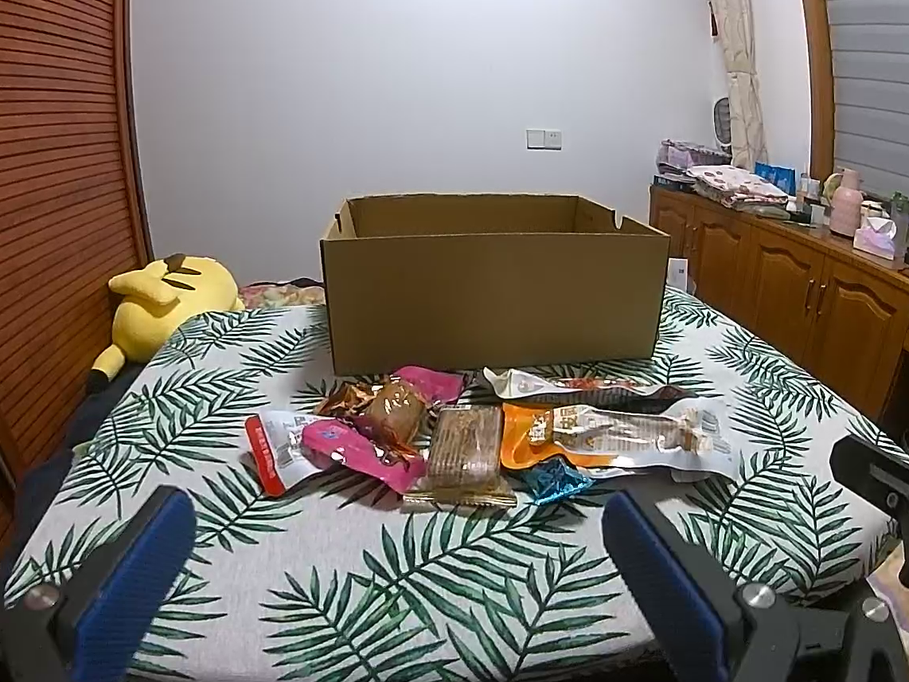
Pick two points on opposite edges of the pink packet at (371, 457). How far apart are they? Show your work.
Physical span ≈ 8.0 cm
Edges: (305, 427), (417, 478)
Span in the image = √((417 - 305)² + (478 - 427)²) = 123 px
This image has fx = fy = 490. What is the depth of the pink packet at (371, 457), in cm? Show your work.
Distance from the camera = focal length × physical span / span in the image = 490 × 8.0 / 123 = 31.9 cm
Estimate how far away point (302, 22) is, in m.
1.756
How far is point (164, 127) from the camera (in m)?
1.897
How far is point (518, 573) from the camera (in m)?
0.232
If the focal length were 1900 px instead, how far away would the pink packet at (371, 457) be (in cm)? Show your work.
Distance from the camera = focal length × physical span / span in the image = 1900 × 8.0 / 123 = 123.6 cm
